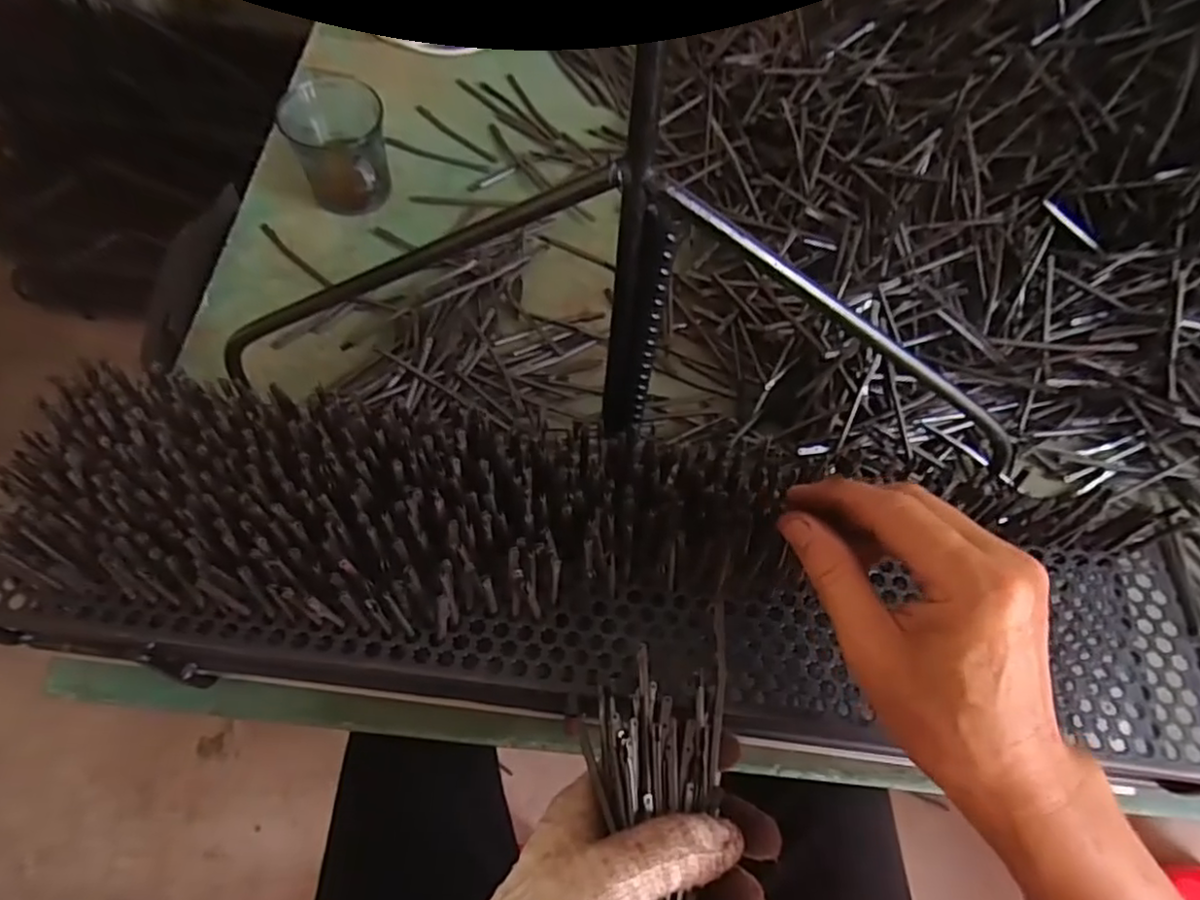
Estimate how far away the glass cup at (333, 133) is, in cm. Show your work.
Edge pixels: (333, 72), (333, 213)
True size: about 10.8 cm
Apparent size = 213 - 72 = 141 px
Focal length: about 650 px
Depth = focal length * true size / apparent size = 650 * 10.8 / 141 = 49.8 cm
